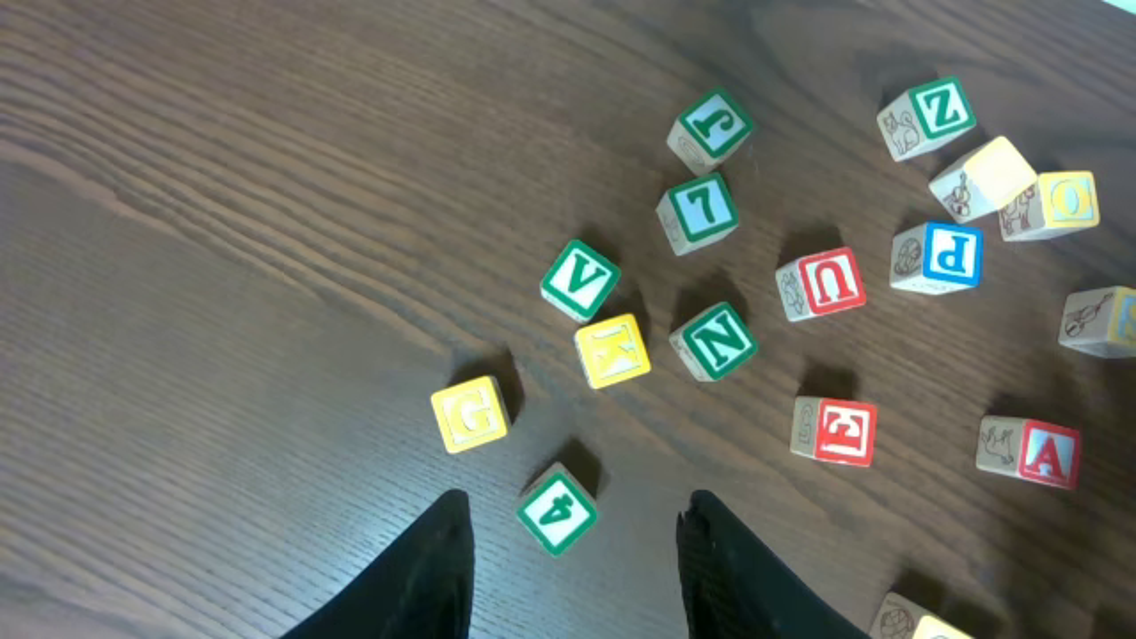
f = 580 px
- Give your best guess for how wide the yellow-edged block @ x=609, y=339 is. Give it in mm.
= 30
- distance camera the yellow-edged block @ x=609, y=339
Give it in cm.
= 28.2
